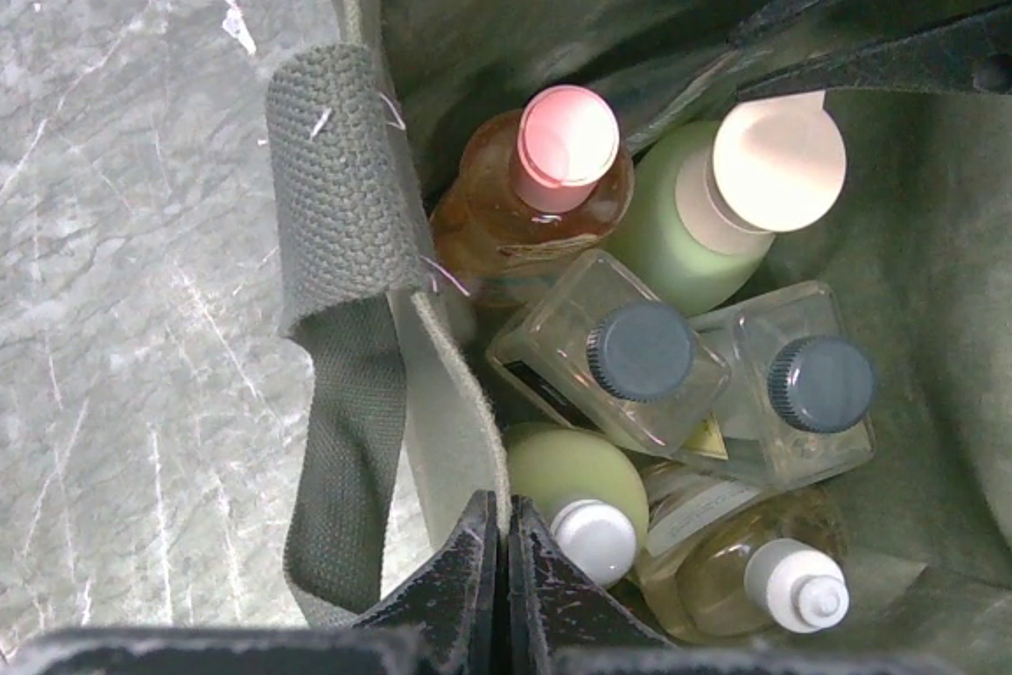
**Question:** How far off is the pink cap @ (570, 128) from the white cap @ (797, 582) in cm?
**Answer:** 16.6 centimeters

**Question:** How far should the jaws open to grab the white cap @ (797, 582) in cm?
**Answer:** 3.5 centimeters

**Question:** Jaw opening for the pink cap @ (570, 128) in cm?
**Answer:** 3.0 centimeters

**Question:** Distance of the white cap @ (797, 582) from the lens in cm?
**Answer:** 23.4 centimeters

